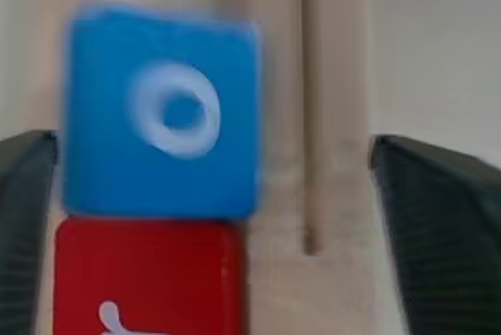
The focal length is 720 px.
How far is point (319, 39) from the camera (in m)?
0.122
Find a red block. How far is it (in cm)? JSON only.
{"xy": [149, 291], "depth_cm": 11.2}
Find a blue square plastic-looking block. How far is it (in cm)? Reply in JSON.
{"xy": [159, 88], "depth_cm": 10.9}
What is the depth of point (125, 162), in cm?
10.8
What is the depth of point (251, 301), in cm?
11.8
